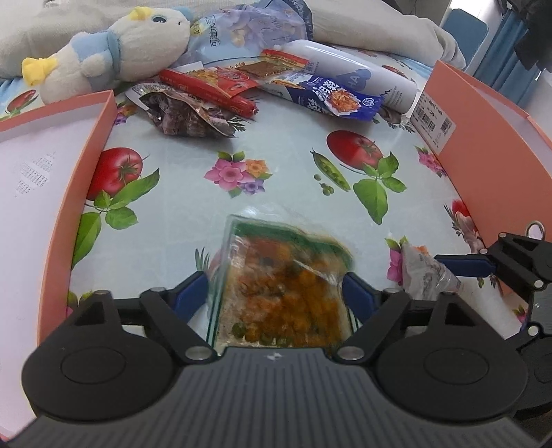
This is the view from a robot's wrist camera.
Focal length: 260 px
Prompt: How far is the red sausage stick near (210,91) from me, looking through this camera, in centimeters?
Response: The red sausage stick near (210,91) sits about 27.1 centimeters away.

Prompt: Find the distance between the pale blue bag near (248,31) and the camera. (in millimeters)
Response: That's 333 millimeters.

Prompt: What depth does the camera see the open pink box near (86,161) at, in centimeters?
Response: Somewhere near 17.4 centimeters.

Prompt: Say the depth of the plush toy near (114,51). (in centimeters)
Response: 22.4 centimeters.

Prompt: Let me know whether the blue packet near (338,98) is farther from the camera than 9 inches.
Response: Yep

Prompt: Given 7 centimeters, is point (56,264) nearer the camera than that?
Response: Nope

